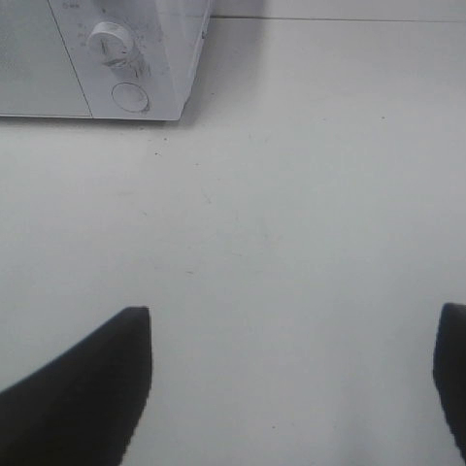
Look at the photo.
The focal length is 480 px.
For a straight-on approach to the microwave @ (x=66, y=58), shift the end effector 208 millimeters to the left and 44 millimeters up.
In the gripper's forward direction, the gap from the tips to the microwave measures 391 millimeters.
